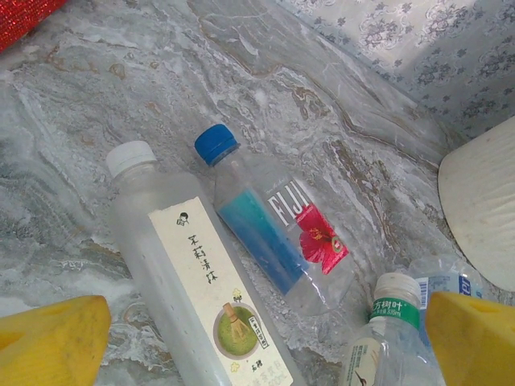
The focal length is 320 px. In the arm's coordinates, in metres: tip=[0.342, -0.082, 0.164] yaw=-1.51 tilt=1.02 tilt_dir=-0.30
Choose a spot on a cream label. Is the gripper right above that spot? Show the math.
Cream label: pixel (186, 281)
Where the gripper would land: (171, 331)
Gap right in the picture ≈ 0.001 m
Gap up in the picture ≈ 0.025 m
Picture right, in the arm's axes = (cos(yaw), sin(yaw)) = (cos(-1.51), sin(-1.51)) = (0.061, -0.998)
Picture up, in the arm's axes = (-sin(yaw), cos(yaw)) = (0.998, 0.061)
Move = gap right * picture right + gap up * picture up = 0.001 * (0.061, -0.998) + 0.025 * (0.998, 0.061) = (0.025, 0.001) m
Goal = tip + move = (0.342, -0.082) + (0.025, 0.001) = (0.367, -0.081) m
Length of the move = sqrt(0.025^2 + 0.001^2) = 0.025 m
Lined up (within 0.02 m)? 0.025 >= 0.02, so no
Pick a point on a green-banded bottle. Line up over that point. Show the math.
Green-banded bottle: pixel (386, 338)
Where the gripper would land: (171, 331)
Gap right in the picture ≈ 0.169 m
Gap up in the picture ≈ 0.001 m
Picture right, in the arm's axes = (cos(yaw), sin(yaw)) = (cos(-1.51), sin(-1.51)) = (0.061, -0.998)
Picture up, in the arm's axes = (-sin(yaw), cos(yaw)) = (0.998, 0.061)
Move = gap right * picture right + gap up * picture up = 0.169 * (0.061, -0.998) + 0.001 * (0.998, 0.061) = (0.011, -0.169) m
Goal = tip + move = (0.342, -0.082) + (0.011, -0.169) = (0.353, -0.251) m
Length of the move = sqrt(0.011^2 + (-0.169)^2) = 0.169 m
Lined up already (within 0.02 m)? 0.169 >= 0.02, so no
